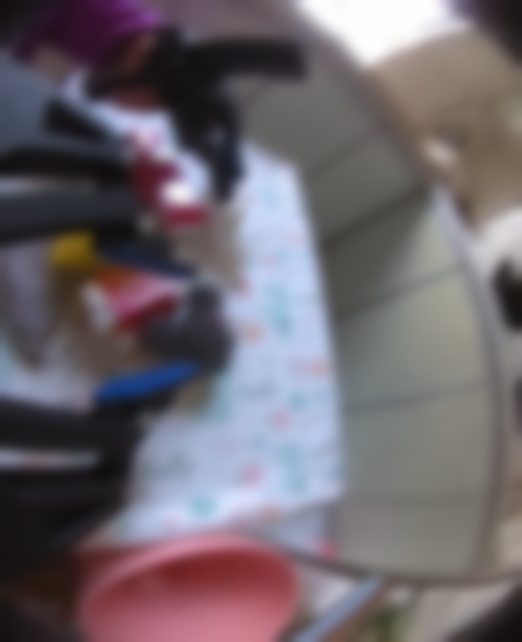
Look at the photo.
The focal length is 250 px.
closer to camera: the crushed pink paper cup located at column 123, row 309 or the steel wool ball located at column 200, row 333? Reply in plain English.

The crushed pink paper cup is closest.

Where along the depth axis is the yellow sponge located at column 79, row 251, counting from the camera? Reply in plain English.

The camera is 4.4 in from the yellow sponge located at column 79, row 251.

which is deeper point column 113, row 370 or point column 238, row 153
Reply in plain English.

Point column 238, row 153 is farther.

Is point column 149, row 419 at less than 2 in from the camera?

no

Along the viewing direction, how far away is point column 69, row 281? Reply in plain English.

It's 5.0 in away.

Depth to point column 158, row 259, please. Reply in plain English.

The depth is 3.4 in.

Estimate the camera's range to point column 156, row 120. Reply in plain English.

About 9.1 in.

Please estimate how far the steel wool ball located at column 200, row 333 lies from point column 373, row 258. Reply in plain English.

That's roughly 38.7 in.

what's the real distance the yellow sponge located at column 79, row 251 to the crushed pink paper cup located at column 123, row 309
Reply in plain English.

1.8 in

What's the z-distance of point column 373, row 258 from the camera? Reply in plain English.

36.8 in.

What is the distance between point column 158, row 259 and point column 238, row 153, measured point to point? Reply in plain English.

Close to 7.8 in.

